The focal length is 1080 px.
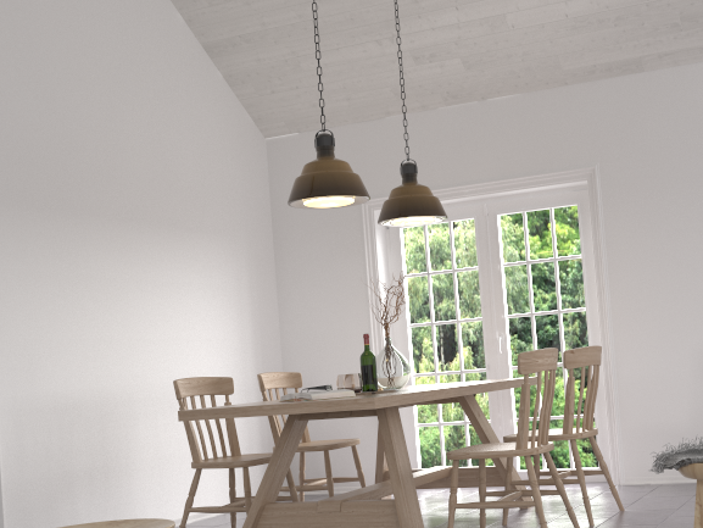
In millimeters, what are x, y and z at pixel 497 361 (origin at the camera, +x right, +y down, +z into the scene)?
(1014, 676, 7428)

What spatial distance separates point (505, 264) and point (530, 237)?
257 mm

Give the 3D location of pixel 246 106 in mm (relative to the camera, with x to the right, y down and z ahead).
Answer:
(-742, -1122, 7949)

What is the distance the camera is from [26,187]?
235 inches

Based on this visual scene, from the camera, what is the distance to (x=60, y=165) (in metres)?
6.21

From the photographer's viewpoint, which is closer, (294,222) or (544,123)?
(544,123)

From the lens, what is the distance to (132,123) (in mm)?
6817

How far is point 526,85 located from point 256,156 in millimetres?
2074

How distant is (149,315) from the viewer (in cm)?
673

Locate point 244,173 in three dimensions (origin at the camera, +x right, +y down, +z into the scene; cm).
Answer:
(-76, -64, 787)

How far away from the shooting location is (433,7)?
6.87 metres

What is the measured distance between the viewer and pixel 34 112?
6.09 meters

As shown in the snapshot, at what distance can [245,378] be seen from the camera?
757cm

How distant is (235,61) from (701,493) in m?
5.03

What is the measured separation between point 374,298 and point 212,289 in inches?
45.3

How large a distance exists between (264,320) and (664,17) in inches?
135

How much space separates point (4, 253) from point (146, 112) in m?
1.57

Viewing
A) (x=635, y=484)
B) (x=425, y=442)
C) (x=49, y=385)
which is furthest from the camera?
(x=425, y=442)

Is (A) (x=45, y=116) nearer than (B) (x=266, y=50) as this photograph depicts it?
Yes

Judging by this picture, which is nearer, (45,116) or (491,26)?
(45,116)

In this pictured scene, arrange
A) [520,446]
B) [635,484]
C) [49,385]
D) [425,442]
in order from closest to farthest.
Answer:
[520,446], [49,385], [635,484], [425,442]

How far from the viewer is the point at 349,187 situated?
5272 mm

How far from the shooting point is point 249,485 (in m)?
5.46
